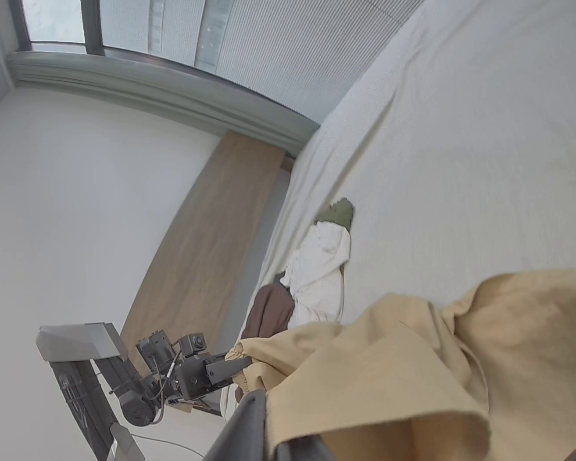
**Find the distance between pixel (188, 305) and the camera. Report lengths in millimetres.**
I'd estimate 874 mm.

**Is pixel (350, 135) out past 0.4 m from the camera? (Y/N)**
Y

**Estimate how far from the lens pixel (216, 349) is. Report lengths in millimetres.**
Somewhere near 839 mm.

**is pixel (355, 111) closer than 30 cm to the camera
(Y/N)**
N

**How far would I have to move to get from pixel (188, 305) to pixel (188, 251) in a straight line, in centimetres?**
I get 25.1 cm.

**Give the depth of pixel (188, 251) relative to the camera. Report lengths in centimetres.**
About 98.0 cm.

